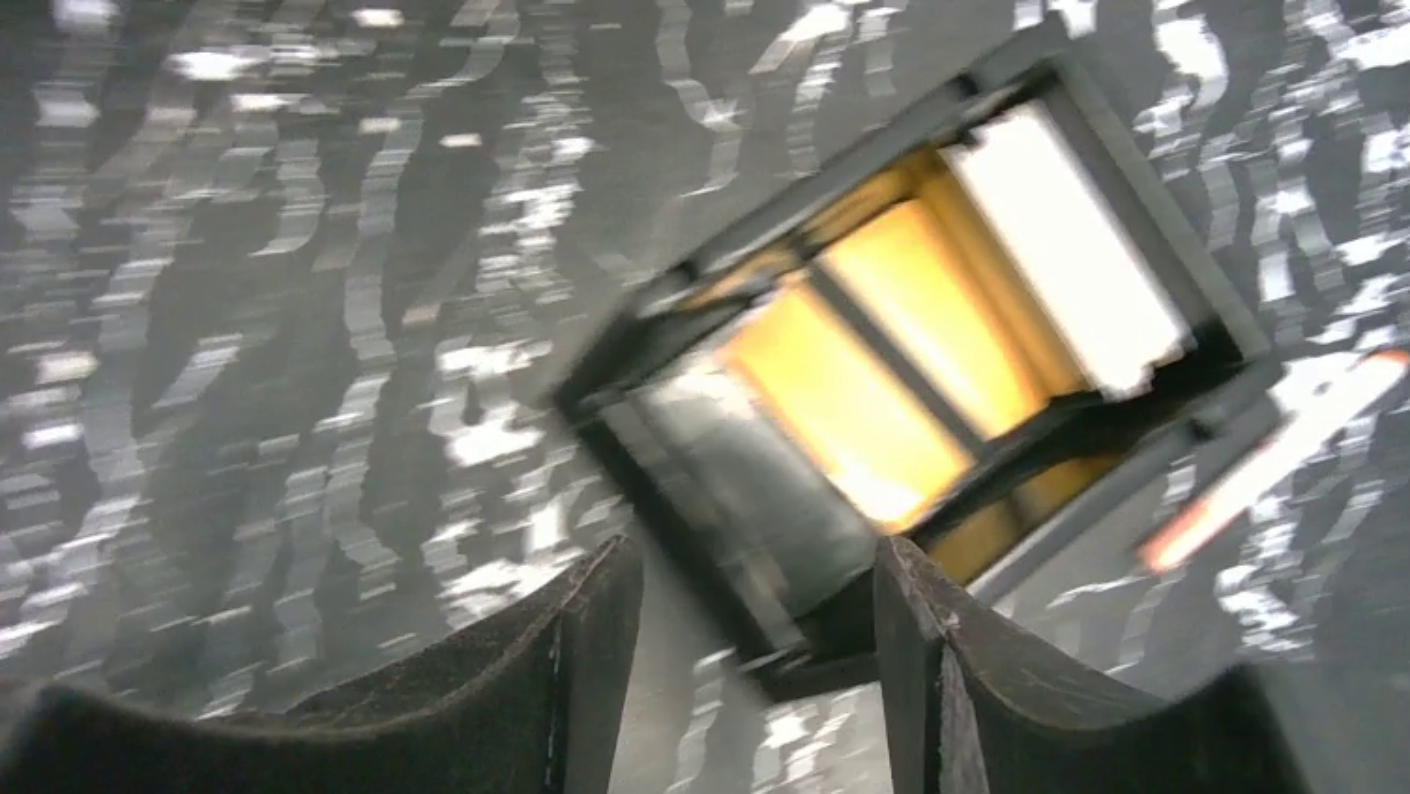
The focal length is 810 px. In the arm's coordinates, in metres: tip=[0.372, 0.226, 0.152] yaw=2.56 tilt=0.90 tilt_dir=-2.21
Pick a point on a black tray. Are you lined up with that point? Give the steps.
Black tray: at (721, 478)
Going straight down, the gripper lands at: (739, 518)
Offset right in the picture ≈ -0.006 m
Offset up in the picture ≈ 0.014 m
Picture right, in the arm's axes = (cos(yaw), sin(yaw)) = (cos(2.56), sin(2.56)) = (-0.836, 0.549)
Picture up, in the arm's axes = (-sin(yaw), cos(yaw)) = (-0.549, -0.836)
Move = offset right * picture right + offset up * picture up = -0.006 * (-0.836, 0.549) + 0.014 * (-0.549, -0.836) = (-0.003, -0.015) m
New position = tip + move = (0.372, 0.226) + (-0.003, -0.015) = (0.369, 0.211) m
Length of the move = sqrt((-0.003)^2 + (-0.015)^2) = 0.015 m
Lined up (within 0.02 m)? 0.015 < 0.02, so yes
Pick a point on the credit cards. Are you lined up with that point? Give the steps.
Credit cards: at (864, 401)
Going straight down, the gripper lands at: (739, 518)
Offset right in the picture ≈ 0.044 m
Offset up in the picture ≈ 0.041 m
Picture right, in the arm's axes = (cos(yaw), sin(yaw)) = (cos(2.56), sin(2.56)) = (-0.836, 0.549)
Picture up, in the arm's axes = (-sin(yaw), cos(yaw)) = (-0.549, -0.836)
Move = offset right * picture right + offset up * picture up = 0.044 * (-0.836, 0.549) + 0.041 * (-0.549, -0.836) = (-0.059, -0.010) m
New position = tip + move = (0.372, 0.226) + (-0.059, -0.010) = (0.313, 0.216) m
Length of the move = sqrt((-0.059)^2 + (-0.010)^2) = 0.060 m
Lined up (within 0.02 m)? 0.060 >= 0.02, so no
